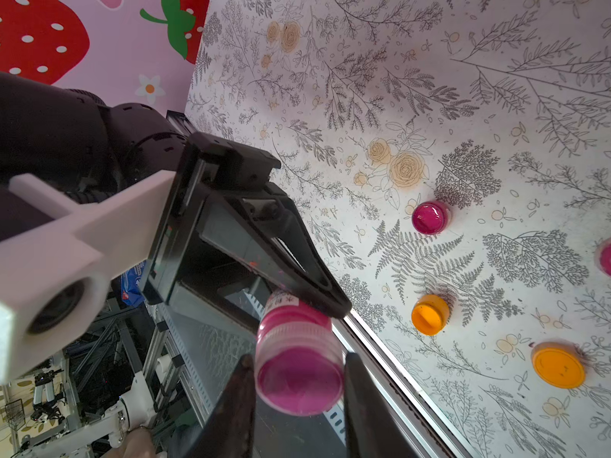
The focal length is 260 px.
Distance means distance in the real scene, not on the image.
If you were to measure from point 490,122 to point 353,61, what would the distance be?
17.5cm

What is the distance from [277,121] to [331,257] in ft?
0.73

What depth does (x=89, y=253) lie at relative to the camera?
0.08 metres

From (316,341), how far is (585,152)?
0.28 meters

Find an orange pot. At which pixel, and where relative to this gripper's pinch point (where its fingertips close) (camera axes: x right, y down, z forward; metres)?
[430,315], offset (0.133, 0.036, 0.178)

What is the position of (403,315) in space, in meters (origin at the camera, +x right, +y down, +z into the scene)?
(0.121, 0.101, 0.326)

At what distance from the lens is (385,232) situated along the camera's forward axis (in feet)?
1.07

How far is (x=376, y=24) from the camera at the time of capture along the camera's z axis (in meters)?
0.31

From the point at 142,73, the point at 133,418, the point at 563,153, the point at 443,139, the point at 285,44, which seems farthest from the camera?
the point at 133,418

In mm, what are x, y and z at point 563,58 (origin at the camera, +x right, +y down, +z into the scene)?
(213, -131, 216)

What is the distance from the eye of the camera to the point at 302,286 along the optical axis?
11.6cm

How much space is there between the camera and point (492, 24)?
241mm

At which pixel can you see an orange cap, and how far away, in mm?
(559, 364), 233 mm

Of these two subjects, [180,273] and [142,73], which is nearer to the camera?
[180,273]

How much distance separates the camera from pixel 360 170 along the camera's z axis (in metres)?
0.34

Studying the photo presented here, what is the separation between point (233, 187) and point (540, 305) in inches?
11.41

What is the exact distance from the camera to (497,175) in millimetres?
252

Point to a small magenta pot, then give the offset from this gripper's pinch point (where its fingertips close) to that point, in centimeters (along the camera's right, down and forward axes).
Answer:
[430,217], offset (12.8, -6.0, 16.8)

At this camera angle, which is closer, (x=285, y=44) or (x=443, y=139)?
(x=443, y=139)

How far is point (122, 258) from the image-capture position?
118mm
